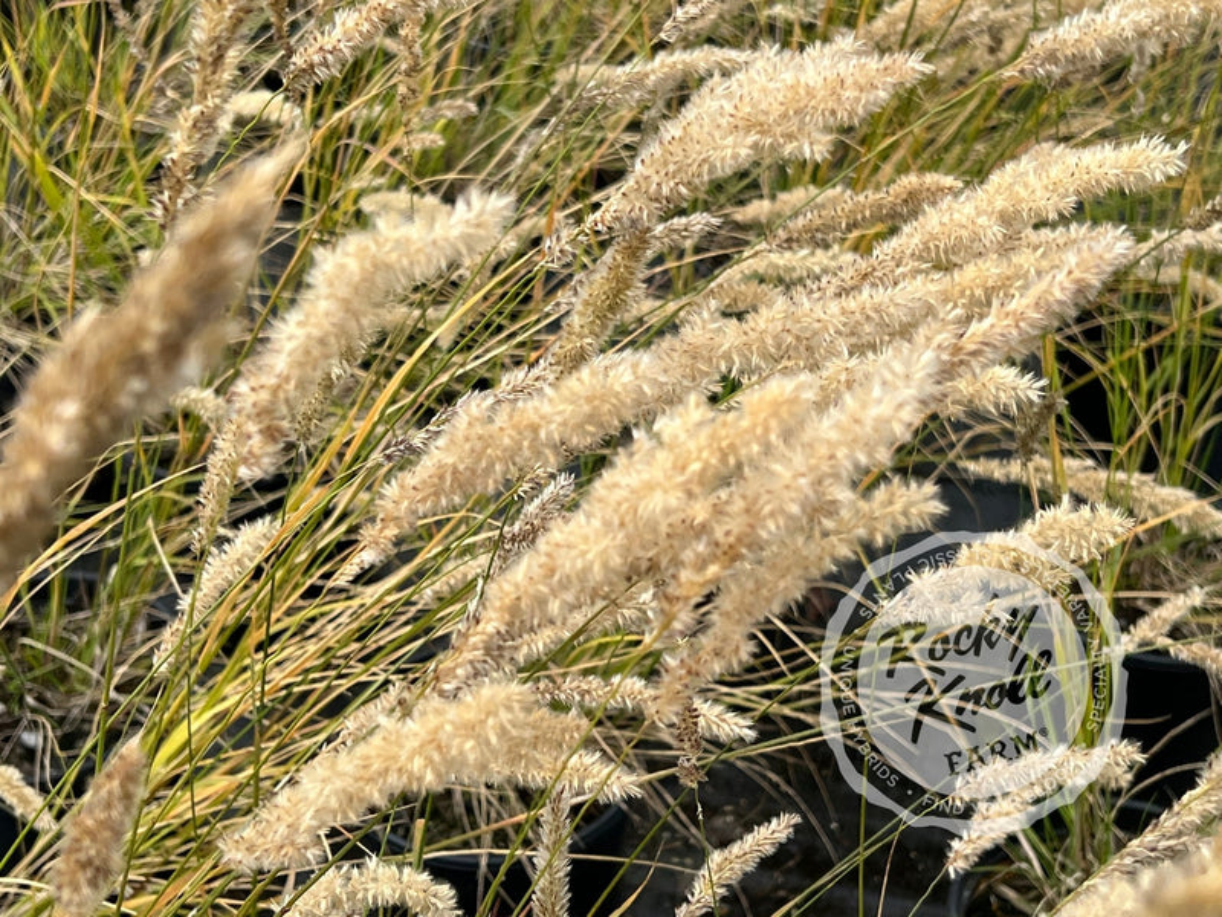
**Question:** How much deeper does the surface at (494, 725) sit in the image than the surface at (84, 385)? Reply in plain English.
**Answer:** The distance from the camera to the surface at (494, 725) exceeds that to the surface at (84, 385) by 6.4 centimeters.

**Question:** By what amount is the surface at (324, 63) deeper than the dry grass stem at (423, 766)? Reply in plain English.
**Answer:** Subtracting the depth of the dry grass stem at (423, 766) from that of the surface at (324, 63) gives 15.0 centimeters.

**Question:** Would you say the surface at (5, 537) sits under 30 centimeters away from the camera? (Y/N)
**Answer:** N

